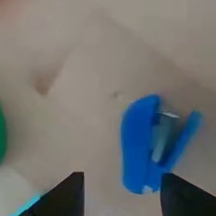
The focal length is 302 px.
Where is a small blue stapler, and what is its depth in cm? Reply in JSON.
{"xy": [152, 143], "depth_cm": 11.8}
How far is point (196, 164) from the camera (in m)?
0.13
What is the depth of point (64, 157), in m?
0.15
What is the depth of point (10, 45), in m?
0.15
